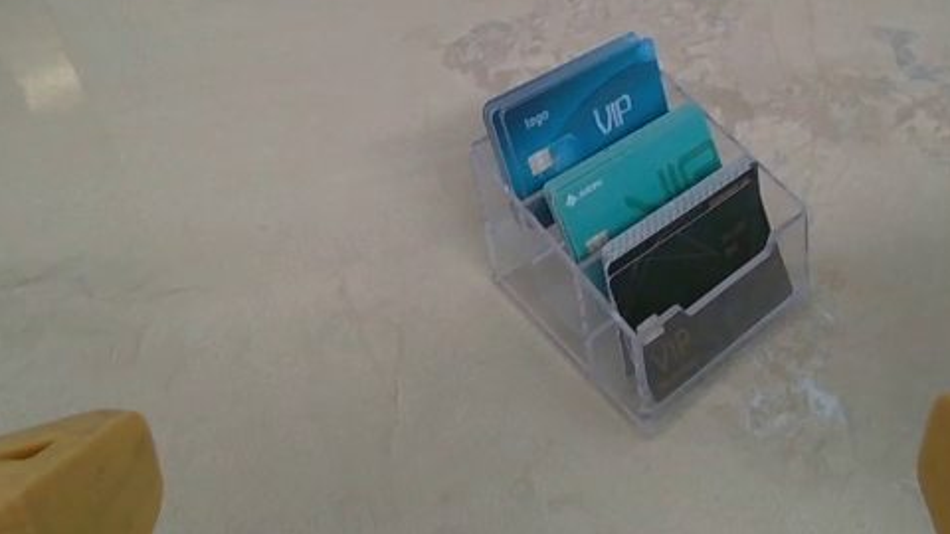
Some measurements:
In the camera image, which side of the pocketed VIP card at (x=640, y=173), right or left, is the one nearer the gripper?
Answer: Left.
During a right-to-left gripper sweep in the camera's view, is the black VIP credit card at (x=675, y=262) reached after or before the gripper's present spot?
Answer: Before.
